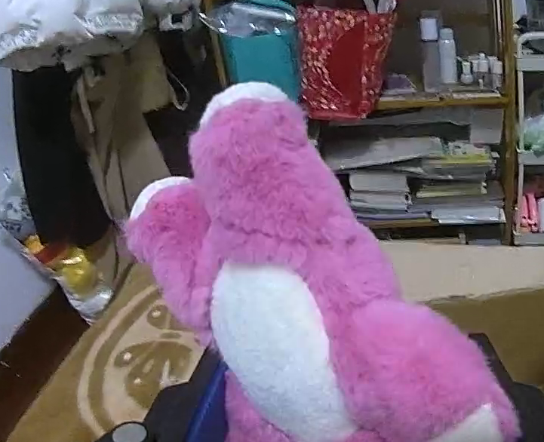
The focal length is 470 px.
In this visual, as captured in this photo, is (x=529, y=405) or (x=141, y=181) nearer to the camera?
(x=529, y=405)

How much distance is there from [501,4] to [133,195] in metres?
1.001

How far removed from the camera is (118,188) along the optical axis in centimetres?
114.0

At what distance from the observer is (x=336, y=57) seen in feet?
3.079

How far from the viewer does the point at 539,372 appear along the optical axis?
304 millimetres

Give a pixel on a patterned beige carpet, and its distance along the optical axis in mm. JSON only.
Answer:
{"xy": [116, 359], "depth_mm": 489}

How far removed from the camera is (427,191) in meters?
1.157

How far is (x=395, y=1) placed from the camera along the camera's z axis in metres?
0.874

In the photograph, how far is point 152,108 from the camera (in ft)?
3.613

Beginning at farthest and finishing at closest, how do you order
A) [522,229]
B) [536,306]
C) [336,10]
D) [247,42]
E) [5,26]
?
[522,229] > [247,42] > [336,10] > [5,26] > [536,306]

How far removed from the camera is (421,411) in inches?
2.92

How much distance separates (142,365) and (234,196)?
16.55 inches

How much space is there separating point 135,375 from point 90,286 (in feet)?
2.617

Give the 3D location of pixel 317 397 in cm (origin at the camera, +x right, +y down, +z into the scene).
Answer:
(0.8, 3.4, 8.6)

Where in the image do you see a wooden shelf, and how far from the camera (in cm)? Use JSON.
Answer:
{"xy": [443, 102], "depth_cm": 98.9}

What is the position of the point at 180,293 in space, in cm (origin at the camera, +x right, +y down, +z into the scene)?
(-2.2, 1.7, 11.0)

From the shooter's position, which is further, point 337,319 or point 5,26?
point 5,26

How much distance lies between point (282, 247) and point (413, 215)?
111.7 centimetres

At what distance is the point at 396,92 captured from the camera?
1070mm
